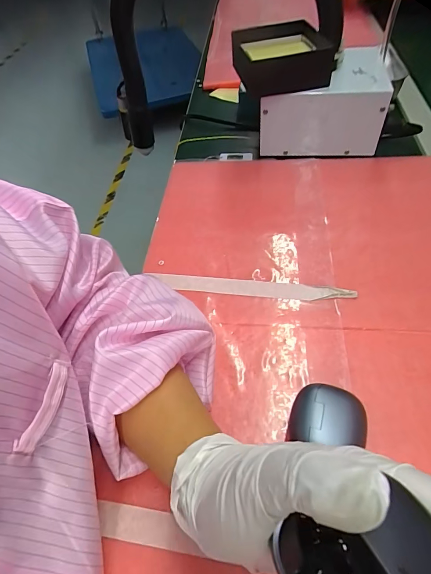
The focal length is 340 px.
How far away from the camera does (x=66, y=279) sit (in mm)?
236

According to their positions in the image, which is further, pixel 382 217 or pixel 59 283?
pixel 382 217

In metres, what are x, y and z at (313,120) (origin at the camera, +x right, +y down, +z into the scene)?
(0.123, -0.209, 0.425)

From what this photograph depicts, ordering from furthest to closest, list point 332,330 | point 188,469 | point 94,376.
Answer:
point 332,330, point 94,376, point 188,469

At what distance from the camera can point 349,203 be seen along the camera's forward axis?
1.328 feet

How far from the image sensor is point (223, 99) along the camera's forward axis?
625mm

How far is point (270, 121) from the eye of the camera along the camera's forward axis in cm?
44.0

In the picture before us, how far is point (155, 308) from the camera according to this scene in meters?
0.243

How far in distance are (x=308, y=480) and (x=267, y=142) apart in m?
0.443

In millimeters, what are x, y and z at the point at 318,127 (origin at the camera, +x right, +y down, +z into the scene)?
(131, -203, 432)

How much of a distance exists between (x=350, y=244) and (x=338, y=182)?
109mm

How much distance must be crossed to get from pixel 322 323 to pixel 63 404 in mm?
220

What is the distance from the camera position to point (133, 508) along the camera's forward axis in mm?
234

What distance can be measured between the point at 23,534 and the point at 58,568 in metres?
0.025

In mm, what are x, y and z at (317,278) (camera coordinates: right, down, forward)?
(103, -9, 342)

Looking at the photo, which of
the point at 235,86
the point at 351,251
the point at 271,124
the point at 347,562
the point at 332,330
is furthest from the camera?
the point at 235,86

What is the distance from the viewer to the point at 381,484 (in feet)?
0.309

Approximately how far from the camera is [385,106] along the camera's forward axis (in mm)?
403

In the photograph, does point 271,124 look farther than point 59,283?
Yes

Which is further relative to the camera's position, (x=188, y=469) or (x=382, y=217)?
(x=382, y=217)

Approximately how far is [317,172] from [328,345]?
255mm

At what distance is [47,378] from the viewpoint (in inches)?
6.86

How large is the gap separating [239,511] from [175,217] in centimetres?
34.5
